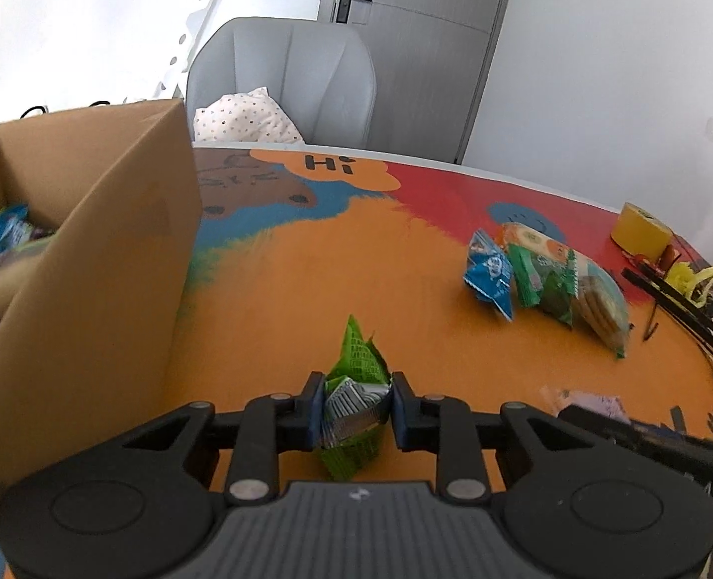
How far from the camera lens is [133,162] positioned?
0.356ft

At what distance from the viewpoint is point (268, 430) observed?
8.2 cm

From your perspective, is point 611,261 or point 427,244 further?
point 611,261

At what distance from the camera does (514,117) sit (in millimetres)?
1358

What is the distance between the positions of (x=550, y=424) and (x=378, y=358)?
76 mm

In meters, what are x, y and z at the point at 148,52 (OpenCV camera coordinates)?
(-1.017, -1.166, 1.325)

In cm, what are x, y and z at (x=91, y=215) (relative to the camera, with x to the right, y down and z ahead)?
(-7.3, -2.1, 8.1)

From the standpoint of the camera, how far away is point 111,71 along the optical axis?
4.396 feet

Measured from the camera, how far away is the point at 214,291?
0.209 meters

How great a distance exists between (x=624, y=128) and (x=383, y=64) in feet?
3.902

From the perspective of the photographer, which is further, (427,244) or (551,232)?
(551,232)

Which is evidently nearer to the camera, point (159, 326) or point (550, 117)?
point (159, 326)

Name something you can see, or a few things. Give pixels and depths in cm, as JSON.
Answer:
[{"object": "long biscuit pack", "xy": [596, 298], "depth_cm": 21.9}, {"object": "orange counter", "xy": [283, 298], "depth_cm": 21.5}, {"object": "blue packet", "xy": [490, 274], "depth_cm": 22.1}, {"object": "yellow tape roll", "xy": [641, 229], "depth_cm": 34.9}, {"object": "green packet", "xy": [355, 398], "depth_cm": 12.4}, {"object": "cardboard box", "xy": [89, 269], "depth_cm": 8.1}]

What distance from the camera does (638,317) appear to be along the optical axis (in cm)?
26.9

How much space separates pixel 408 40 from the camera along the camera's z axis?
1.473 m

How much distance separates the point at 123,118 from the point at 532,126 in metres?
1.456

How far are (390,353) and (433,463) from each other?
6.6 centimetres

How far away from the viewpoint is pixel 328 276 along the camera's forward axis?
238mm
